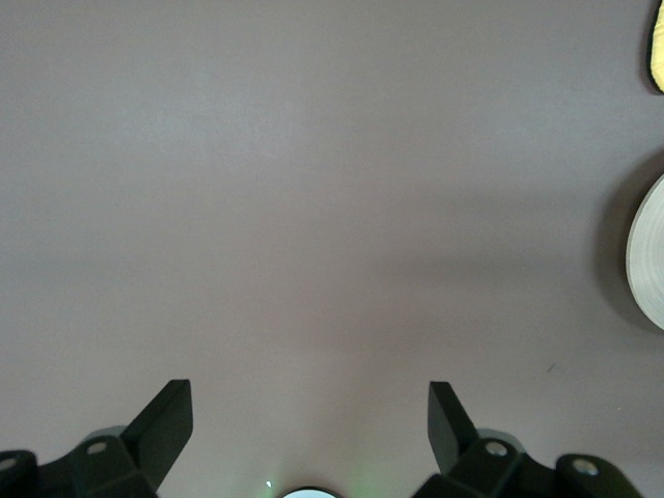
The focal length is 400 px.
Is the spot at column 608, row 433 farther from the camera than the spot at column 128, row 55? Yes
